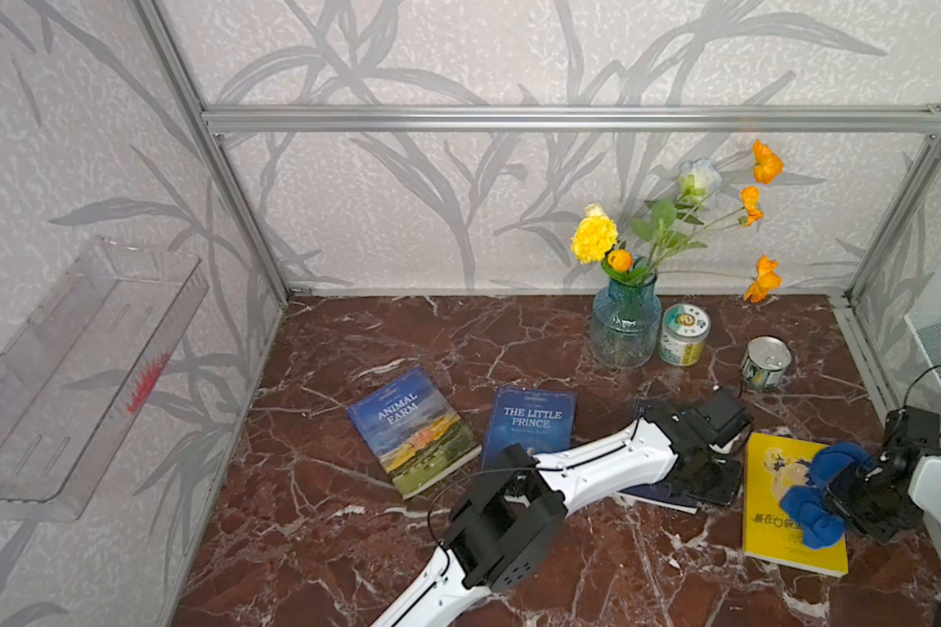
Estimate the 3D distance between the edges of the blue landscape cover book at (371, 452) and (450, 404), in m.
0.15
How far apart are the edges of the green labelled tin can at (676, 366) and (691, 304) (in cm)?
11.5
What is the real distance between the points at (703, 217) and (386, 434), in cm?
65.5
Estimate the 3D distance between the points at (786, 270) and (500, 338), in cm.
60.7
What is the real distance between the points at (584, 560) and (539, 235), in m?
0.61
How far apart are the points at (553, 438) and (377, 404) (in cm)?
31.6
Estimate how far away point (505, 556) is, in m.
0.58
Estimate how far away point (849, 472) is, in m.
0.84
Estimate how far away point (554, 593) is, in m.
0.86
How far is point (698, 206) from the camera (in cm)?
105.3
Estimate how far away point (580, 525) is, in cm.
92.2
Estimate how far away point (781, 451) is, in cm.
98.4
